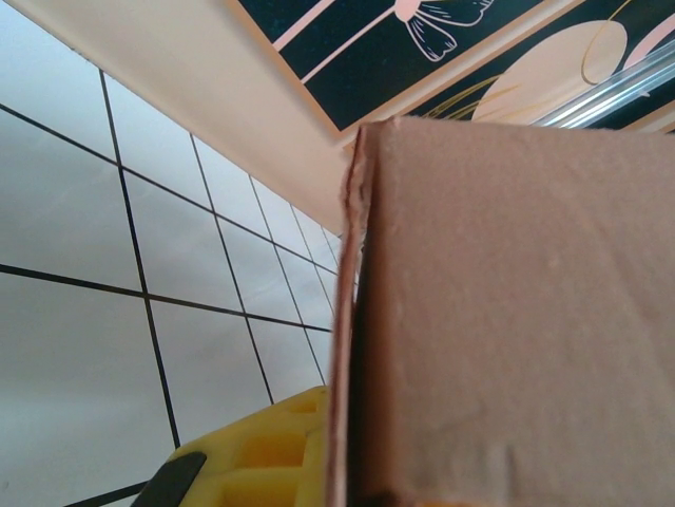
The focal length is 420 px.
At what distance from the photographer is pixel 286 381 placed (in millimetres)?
338

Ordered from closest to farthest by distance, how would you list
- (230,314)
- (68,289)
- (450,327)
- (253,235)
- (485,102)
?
(450,327), (68,289), (230,314), (253,235), (485,102)

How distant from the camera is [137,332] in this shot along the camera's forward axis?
0.226 m

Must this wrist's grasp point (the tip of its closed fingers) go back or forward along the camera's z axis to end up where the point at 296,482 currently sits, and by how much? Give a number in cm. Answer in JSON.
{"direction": "back", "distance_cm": 3.6}

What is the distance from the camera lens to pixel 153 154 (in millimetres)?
330

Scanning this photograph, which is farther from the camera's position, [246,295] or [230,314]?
[246,295]

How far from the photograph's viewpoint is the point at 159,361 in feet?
0.752

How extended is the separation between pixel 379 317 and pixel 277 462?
0.105 feet

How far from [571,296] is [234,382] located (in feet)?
0.826

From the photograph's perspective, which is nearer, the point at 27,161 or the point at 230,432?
the point at 230,432

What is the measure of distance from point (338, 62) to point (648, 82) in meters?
0.565

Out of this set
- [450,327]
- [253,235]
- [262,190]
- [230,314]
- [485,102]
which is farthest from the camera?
[485,102]

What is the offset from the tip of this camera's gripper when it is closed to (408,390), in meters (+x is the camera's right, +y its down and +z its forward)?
(0.008, -0.017, -0.039)

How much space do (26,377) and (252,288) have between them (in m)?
0.210

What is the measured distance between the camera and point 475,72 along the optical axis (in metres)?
0.548

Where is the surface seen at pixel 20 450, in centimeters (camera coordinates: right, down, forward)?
(-11.4, 7.0, 15.0)

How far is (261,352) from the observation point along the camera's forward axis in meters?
0.328

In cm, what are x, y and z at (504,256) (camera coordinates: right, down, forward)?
(2.7, 0.0, 6.7)

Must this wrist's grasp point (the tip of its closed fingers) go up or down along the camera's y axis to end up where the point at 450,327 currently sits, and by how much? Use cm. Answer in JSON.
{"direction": "up", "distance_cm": 2.4}

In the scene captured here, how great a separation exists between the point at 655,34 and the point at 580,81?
0.374 feet

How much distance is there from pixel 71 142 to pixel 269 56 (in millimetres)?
225

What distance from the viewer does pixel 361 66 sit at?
46.8 centimetres

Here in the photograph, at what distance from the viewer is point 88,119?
27.8 centimetres

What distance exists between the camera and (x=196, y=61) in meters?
0.382

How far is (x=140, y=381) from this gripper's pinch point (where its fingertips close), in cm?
15.7

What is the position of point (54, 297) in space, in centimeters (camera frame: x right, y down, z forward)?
(-13.0, 1.9, 19.1)

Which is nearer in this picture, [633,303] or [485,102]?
[633,303]
